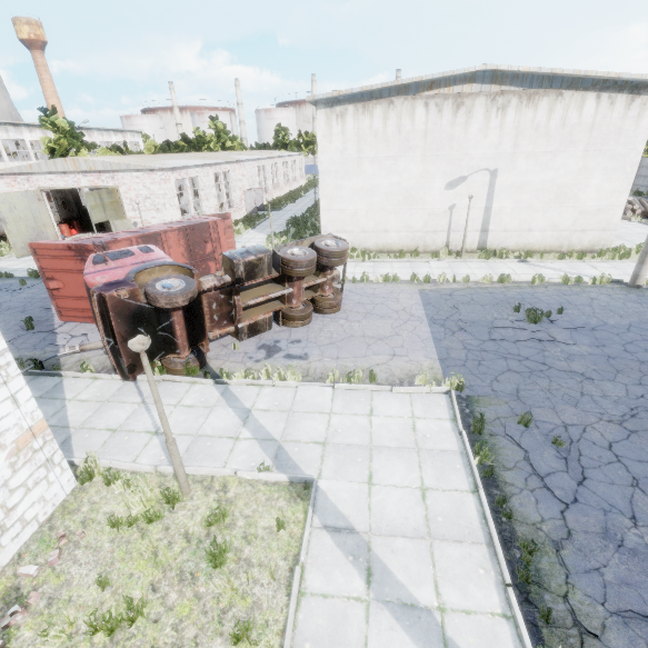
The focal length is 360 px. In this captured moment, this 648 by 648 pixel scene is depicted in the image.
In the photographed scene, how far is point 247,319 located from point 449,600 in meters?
9.29

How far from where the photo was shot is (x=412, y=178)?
64.5ft

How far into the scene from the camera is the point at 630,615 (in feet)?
15.5

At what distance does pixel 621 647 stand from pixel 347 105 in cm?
2108

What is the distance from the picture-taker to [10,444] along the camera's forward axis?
580 centimetres

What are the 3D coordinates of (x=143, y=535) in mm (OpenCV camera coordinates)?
(-2902, 3417, 5703)

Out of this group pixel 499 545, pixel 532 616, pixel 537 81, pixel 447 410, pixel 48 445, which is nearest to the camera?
pixel 532 616

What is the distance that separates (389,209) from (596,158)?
10.6 meters

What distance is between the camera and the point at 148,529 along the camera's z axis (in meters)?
5.84

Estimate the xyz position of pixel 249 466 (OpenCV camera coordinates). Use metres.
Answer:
(-1.54, 2.96, 7.34)

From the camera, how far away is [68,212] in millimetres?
30073

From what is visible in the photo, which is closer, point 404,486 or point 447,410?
point 404,486

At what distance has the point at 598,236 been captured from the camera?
1968 cm

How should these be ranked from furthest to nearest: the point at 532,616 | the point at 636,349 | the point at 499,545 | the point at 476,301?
the point at 476,301 > the point at 636,349 > the point at 499,545 > the point at 532,616

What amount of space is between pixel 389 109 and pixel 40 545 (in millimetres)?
20879

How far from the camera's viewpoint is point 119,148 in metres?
41.6

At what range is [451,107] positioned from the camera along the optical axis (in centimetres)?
1801

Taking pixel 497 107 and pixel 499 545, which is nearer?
pixel 499 545

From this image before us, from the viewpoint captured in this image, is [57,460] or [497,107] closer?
[57,460]

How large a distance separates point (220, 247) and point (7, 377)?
457 inches

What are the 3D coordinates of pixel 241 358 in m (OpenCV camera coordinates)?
(-2.58, 1.10, 11.23)

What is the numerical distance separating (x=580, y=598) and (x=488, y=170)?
757 inches

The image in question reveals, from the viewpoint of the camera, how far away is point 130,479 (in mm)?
6601
